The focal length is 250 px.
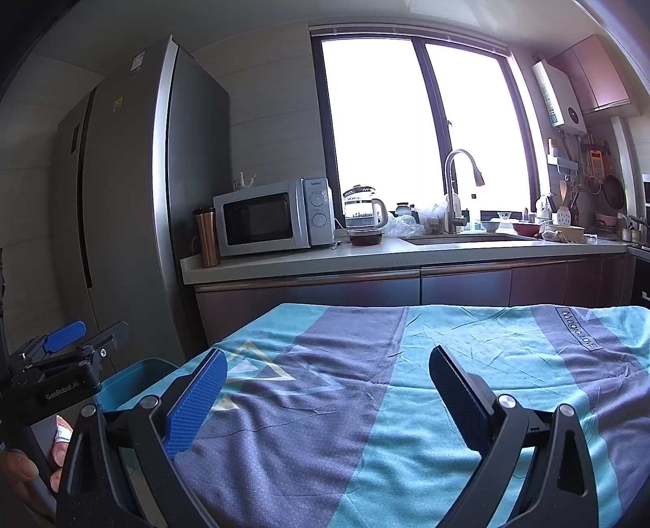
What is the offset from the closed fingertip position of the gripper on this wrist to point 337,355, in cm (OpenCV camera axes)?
(1.4, 7.2, 22.0)

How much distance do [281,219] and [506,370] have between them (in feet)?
2.65

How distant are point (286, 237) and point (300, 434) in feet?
2.44

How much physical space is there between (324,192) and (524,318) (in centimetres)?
74.1

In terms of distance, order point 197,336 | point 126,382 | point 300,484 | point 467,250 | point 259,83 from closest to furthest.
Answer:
point 300,484 < point 126,382 < point 467,250 < point 197,336 < point 259,83

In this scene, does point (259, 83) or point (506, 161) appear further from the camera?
point (506, 161)

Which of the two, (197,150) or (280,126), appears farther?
(280,126)

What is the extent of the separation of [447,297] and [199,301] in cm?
80.6

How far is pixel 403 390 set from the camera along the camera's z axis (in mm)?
258

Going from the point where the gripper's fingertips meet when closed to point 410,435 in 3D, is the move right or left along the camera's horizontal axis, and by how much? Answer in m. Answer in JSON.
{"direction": "right", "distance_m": 0.077}

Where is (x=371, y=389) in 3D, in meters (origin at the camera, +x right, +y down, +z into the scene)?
(0.052, 0.126, 0.267)

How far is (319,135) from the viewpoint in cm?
113.8

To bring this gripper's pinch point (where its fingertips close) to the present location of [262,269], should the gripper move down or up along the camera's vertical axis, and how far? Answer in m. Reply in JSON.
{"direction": "up", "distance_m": 0.070}

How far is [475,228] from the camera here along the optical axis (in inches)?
45.77

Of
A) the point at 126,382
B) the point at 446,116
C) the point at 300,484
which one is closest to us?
the point at 300,484

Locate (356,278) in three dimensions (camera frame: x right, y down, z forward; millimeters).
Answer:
(84, -7, 705)

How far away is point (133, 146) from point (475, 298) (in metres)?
1.24

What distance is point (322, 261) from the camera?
2.312 feet

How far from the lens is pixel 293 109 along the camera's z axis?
110.0cm

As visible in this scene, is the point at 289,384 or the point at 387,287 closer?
the point at 289,384

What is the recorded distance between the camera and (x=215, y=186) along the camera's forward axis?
1.01m

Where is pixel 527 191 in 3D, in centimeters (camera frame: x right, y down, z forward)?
(138.5, -61.5, 122.6)

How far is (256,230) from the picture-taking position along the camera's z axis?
0.90 metres

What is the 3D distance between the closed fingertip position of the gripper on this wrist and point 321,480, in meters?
0.13

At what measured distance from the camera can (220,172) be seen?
3.460 feet

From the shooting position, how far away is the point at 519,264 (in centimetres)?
65.6

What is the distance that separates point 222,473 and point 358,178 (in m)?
1.40
